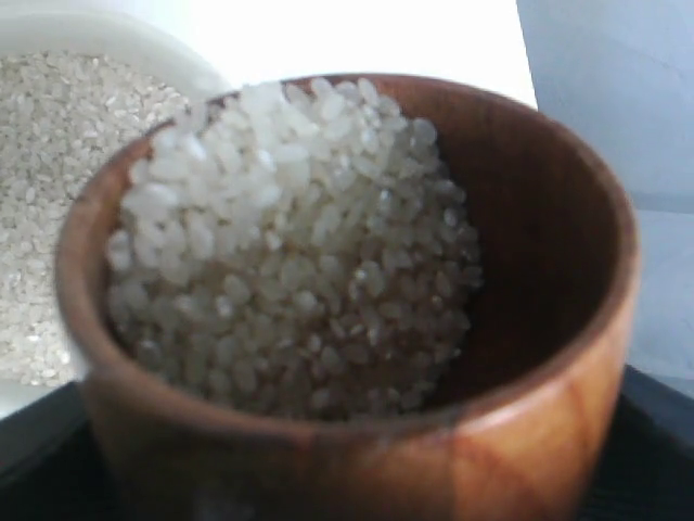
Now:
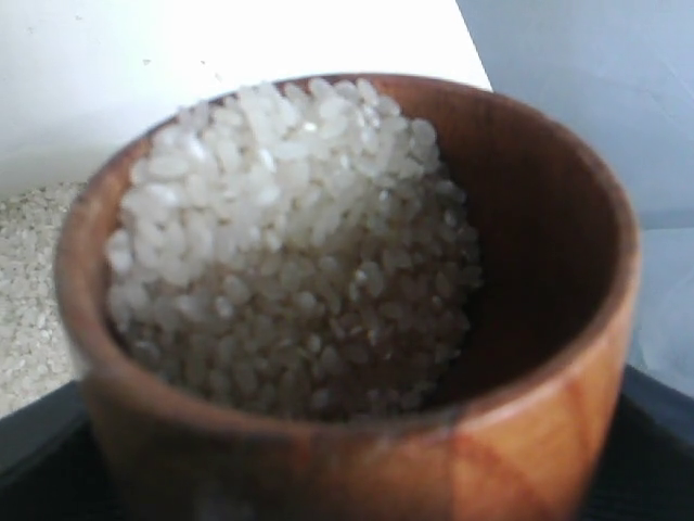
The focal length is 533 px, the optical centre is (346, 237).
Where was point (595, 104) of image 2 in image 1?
[614, 75]
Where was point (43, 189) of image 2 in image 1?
[46, 54]
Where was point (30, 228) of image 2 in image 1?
[26, 95]
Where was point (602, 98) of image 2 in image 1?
[622, 69]
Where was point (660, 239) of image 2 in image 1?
[650, 221]
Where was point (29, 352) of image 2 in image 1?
[14, 228]
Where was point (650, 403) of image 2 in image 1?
on the gripper
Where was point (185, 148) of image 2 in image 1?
moved
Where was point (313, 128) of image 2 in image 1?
moved
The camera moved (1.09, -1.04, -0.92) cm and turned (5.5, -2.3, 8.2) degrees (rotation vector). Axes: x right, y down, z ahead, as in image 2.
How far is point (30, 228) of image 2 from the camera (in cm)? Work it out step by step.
Same point in image 1: (26, 95)
Lens distortion: small
Without the rotation = (26, 95) rotated by (-5.5, 2.3, -8.2) degrees = (47, 194)
Parallax in y = 194 − 228 = -34 px
Pixels from centre = 194 − 237 = -43 px
Depth = (focal length × move down − pixels from centre × move ahead) ÷ parallax = (533 × (-1.04) − (-43) × (-0.92)) ÷ (-34) = (-554.32 − 39.56) ÷ (-34) = -593.88 ÷ (-34) = 17.5 cm
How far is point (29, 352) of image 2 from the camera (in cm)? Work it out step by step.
Same point in image 1: (14, 228)
Lens distortion: small
Without the rotation = (14, 228) rotated by (-5.5, 2.3, -8.2) degrees = (46, 324)
Parallax in y = 324 − 352 = -28 px
Pixels from centre = 324 − 237 = 87 px
Depth = (focal length × move down − pixels from centre × move ahead) ÷ parallax = (533 × (-1.04) − 87 × (-0.92)) ÷ (-28) = (-554.32 − (-80.04)) ÷ (-28) = -474.28 ÷ (-28) = 16.9 cm
